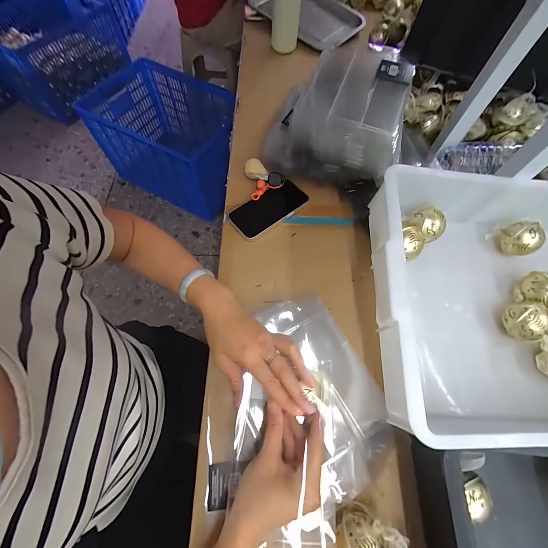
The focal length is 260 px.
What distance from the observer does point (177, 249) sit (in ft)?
1.304

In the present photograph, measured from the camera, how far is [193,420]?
0.581m

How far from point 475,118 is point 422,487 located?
1.944 ft

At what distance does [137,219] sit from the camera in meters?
0.396

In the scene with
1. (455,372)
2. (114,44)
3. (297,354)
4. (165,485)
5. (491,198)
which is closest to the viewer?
(297,354)

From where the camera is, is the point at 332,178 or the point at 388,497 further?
the point at 332,178

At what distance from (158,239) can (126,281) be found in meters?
0.983

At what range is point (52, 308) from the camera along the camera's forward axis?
21.7 cm

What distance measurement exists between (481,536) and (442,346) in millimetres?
212

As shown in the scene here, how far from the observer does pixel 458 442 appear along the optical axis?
9.95 inches

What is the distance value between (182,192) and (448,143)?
3.519 ft

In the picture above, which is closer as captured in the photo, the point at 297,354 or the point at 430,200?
the point at 297,354

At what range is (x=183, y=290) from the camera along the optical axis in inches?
14.13

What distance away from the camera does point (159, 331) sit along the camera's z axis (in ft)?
1.899

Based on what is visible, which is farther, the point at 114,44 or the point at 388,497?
the point at 114,44

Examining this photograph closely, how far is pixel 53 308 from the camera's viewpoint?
0.218m

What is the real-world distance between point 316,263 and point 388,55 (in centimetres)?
40.4

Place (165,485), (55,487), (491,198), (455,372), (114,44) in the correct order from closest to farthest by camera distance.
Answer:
(55,487) → (455,372) → (491,198) → (165,485) → (114,44)

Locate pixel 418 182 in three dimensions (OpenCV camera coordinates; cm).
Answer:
(20.6, -13.1, 37.5)

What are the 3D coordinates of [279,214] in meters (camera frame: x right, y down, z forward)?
(0.010, -0.106, 0.471)

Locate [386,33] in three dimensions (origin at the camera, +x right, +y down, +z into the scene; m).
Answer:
(0.323, -0.692, 0.757)

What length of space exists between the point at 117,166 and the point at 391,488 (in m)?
1.703

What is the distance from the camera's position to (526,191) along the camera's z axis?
39.3 centimetres
